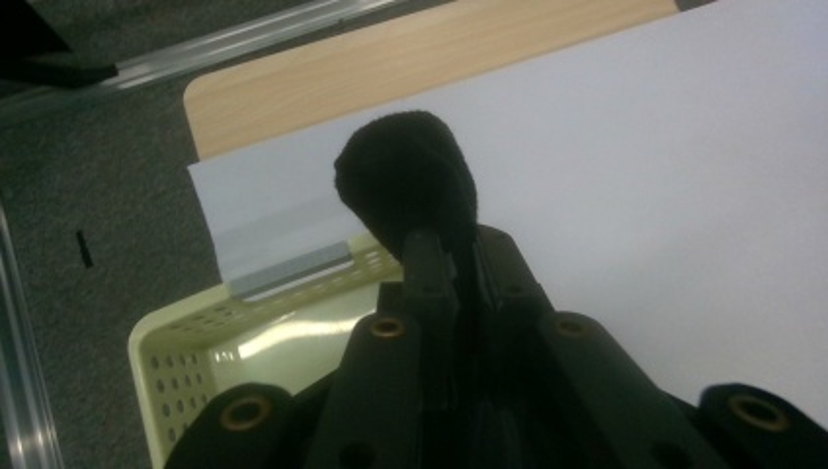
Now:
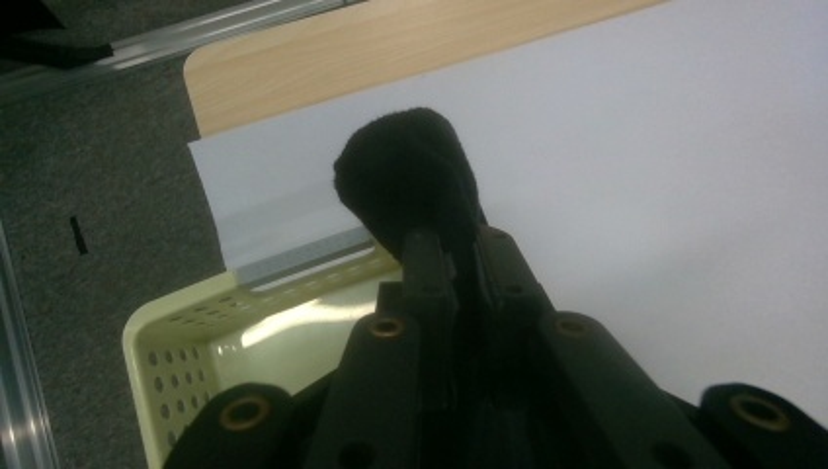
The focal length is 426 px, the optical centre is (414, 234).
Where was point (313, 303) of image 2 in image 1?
[301, 312]
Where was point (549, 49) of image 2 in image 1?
[520, 74]
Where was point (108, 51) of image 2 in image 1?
[113, 71]
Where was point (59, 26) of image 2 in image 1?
[66, 48]
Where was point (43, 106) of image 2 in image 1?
[51, 125]
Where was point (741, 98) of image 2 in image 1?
[699, 116]
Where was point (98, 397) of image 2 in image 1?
[103, 407]
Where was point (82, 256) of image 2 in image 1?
[88, 269]
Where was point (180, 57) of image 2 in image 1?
[182, 77]
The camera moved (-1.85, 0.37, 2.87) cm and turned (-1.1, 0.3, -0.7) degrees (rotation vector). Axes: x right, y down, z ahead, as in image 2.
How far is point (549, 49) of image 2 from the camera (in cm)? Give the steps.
Same point in image 1: (520, 74)
Lens distortion: small
Corrected for the turn = (520, 74) rotated by (1.1, -0.3, 0.7) degrees = (520, 66)
Shift in x = 520 − 549 = -29 px
Pixels from centre = 520 − 414 = 106 px
Depth = (focal length × move right − pixels from centre × move ahead) / shift = (426 × (-1.85) − 106 × 2.87) / (-29) = (-788.1 − 304.22) / (-29) = -1092.32 / (-29) = 37.7 cm
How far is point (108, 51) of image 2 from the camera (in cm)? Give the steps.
Same point in image 1: (113, 71)
Lens distortion: small
Corrected for the turn = (113, 71) rotated by (1.1, -0.3, 0.7) degrees = (109, 57)
Shift in y = 57 − 51 = 6 px, too small to triangulate
Estimated depth ≈ 111.9 cm
